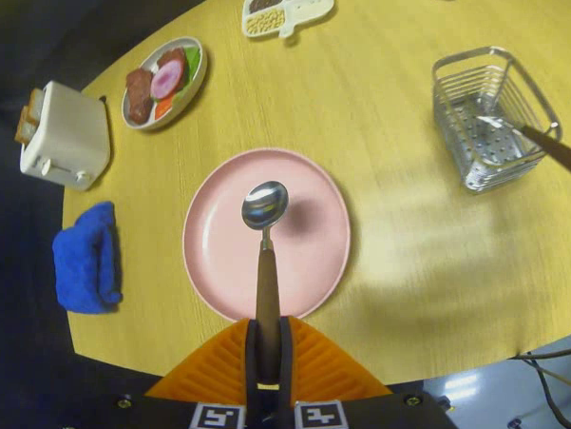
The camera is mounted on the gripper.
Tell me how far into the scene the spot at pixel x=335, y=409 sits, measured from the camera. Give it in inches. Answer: 2.7
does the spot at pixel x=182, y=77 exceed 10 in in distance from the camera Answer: yes
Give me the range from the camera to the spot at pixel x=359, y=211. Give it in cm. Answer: 29.7
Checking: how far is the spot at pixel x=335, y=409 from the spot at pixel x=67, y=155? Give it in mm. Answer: 569
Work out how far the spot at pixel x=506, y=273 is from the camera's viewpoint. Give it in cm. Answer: 21.4
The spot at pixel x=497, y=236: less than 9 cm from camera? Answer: no
